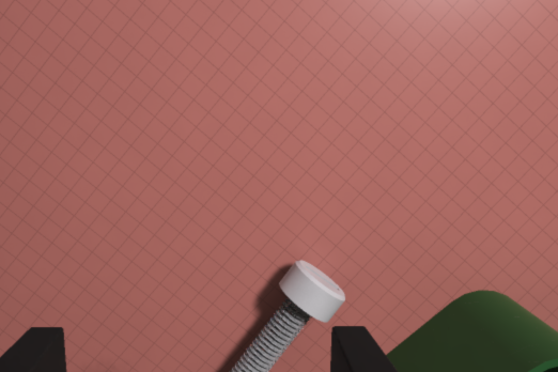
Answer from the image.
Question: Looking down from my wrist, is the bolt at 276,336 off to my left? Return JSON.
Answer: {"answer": false}

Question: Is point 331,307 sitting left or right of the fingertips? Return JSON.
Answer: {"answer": "right"}

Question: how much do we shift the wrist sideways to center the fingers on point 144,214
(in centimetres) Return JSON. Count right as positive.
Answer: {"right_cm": -4.6}

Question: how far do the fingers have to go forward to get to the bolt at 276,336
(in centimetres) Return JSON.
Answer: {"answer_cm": 15.8}

